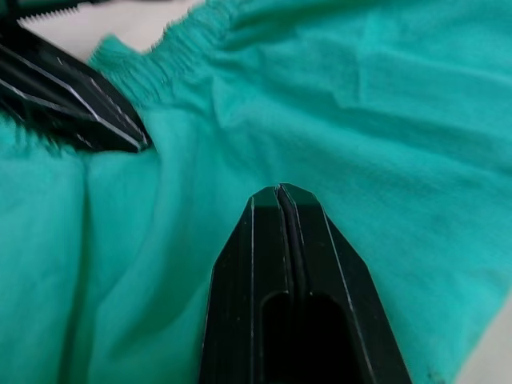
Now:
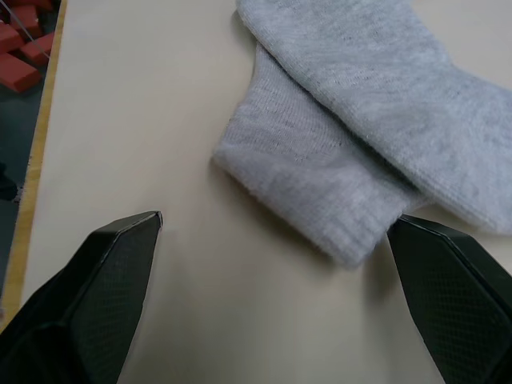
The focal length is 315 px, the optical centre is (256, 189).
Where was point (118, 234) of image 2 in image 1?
on the gripper
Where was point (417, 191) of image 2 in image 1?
moved
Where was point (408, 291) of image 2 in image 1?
on the gripper
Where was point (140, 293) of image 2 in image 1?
on the gripper
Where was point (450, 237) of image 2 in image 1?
on the gripper
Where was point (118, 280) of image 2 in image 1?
on the gripper
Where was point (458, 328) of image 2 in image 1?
on the gripper
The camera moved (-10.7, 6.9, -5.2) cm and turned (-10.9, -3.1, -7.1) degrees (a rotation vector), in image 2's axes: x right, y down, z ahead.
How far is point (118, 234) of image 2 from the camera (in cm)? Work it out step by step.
In image 1: it moves with the camera, so can't triangulate
Depth by eye ≈ 7.2 cm
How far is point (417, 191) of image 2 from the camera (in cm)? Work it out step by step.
In image 1: it moved, so can't triangulate
Depth by eye ≈ 9.0 cm
